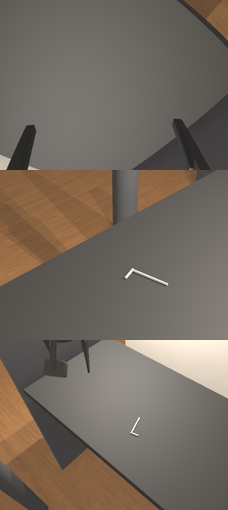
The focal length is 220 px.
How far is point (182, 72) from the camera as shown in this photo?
37.4 cm

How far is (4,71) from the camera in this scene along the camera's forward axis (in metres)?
0.351

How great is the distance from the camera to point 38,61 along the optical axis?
0.345 metres

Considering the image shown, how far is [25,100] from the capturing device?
39.4cm

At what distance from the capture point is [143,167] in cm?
56.0

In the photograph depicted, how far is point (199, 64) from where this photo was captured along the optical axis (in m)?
0.366

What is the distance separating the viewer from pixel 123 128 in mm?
454
